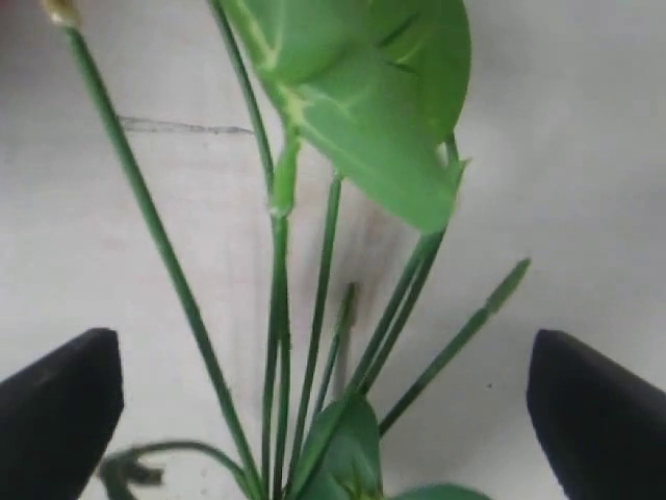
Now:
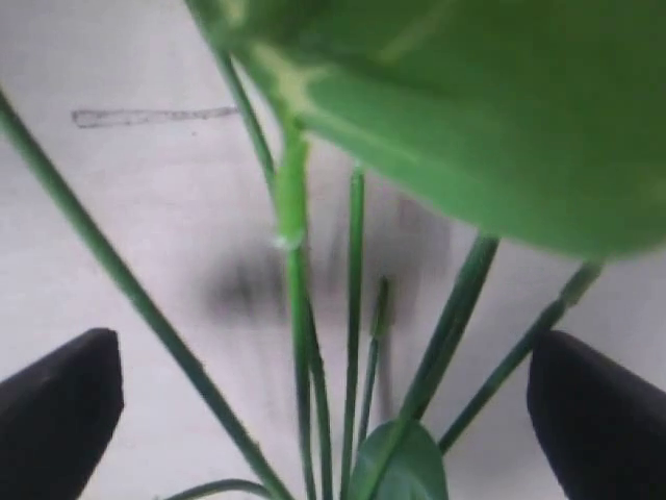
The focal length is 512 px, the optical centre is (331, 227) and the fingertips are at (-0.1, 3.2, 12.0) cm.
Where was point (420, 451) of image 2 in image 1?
[363, 418]
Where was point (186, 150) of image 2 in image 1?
[197, 157]
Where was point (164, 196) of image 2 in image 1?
[175, 193]
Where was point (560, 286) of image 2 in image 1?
[487, 295]
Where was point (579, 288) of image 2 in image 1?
[501, 297]
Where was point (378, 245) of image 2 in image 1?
[347, 258]
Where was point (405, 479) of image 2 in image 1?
[348, 443]
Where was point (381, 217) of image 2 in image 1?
[352, 234]
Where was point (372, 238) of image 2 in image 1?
[342, 250]
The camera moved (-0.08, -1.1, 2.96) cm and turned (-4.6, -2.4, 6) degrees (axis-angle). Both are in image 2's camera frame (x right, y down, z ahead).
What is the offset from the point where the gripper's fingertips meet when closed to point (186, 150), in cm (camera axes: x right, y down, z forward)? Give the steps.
Same point in image 1: (197, 157)
Lens distortion: small
With the camera's turn undone = (197, 157) rotated by (4.6, 2.4, -6) degrees = (209, 129)
Parallax in x = 209 - 186 = 23 px
Pixels from centre = 209 - 331 = -122 px
Depth = (focal length * move right - pixels from centre * move ahead) / parallax = (512 * (-0.08) - (-122) * 2.96) / 23 = (-40.96 - (-361.12)) / 23 = 320.16 / 23 = 13.9 cm
Right of the camera = (x - centre x) * depth / focal length = (186 - 331) * 13.9 / 512 = -3.9 cm
Down from the camera = (y - centre y) * depth / focal length = (150 - 227) * 13.9 / 512 = -2.1 cm
Offset = (right, down, depth) - fingertips = (-3.9, -2.1, 13.9) - (-0.1, 3.2, 12.0) = (-3.8, -5.3, 1.9) cm
Between the fingers? no
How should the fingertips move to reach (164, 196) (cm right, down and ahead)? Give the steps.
Same point in image 1: (175, 193)
Lens distortion: small
With the camera's turn undone = (175, 193) rotated by (4.6, 2.4, -6) degrees = (192, 168)
Parallax in x = 192 - 164 = 28 px
Pixels from centre = 192 - 331 = -139 px
Depth = (focal length * move right - pixels from centre * move ahead) / parallax = (512 * (-0.08) - (-139) * 2.96) / 28 = (-40.96 - (-411.44)) / 28 = 370.48 / 28 = 13.2 cm
Right of the camera = (x - centre x) * depth / focal length = (164 - 331) * 13.2 / 512 = -4.3 cm
Down from the camera = (y - centre y) * depth / focal length = (196 - 227) * 13.2 / 512 = -0.8 cm
Offset = (right, down, depth) - fingertips = (-4.3, -0.8, 13.2) - (-0.1, 3.2, 12.0) = (-4.2, -4.0, 1.2) cm
Between the fingers? no
